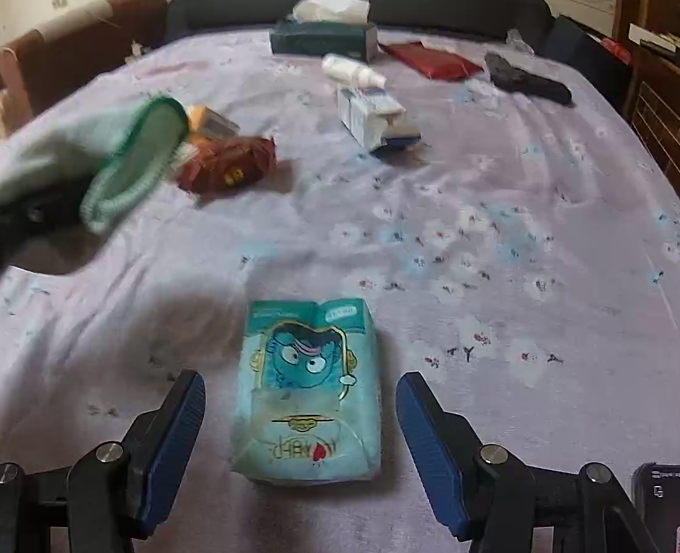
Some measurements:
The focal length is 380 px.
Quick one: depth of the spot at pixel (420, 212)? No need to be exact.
24 cm
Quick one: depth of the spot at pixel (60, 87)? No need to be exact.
117 cm
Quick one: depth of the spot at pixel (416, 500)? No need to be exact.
12 cm
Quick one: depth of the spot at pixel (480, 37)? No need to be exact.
118 cm
